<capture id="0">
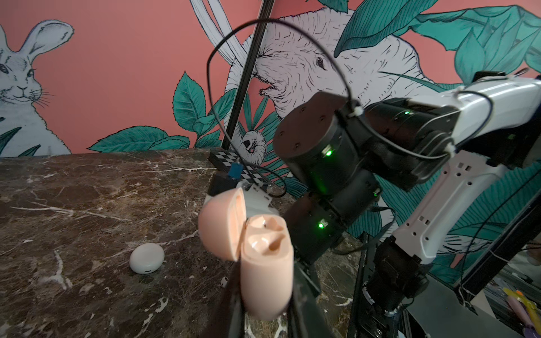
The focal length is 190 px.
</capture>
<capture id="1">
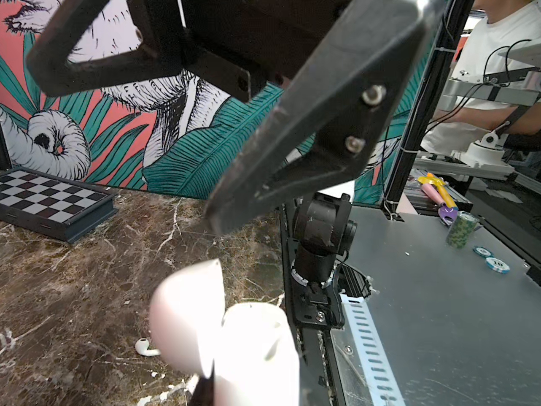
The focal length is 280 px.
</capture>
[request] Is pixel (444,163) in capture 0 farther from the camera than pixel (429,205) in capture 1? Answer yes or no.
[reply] No.
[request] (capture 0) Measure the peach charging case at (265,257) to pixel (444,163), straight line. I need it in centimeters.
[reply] 18.6
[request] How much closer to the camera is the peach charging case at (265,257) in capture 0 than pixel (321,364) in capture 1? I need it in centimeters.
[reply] 29.3
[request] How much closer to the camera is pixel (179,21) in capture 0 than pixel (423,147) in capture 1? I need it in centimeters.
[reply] 61.1
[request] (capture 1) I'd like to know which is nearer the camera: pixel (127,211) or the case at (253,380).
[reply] case at (253,380)
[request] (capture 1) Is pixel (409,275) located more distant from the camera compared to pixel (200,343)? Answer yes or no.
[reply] Yes.
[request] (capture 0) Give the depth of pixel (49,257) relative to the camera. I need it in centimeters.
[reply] 27.5
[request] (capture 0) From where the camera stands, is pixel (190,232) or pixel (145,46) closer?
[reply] pixel (190,232)
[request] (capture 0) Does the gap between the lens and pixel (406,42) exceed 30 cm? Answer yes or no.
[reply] Yes.
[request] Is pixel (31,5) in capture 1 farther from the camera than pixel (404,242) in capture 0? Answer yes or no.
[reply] Yes.
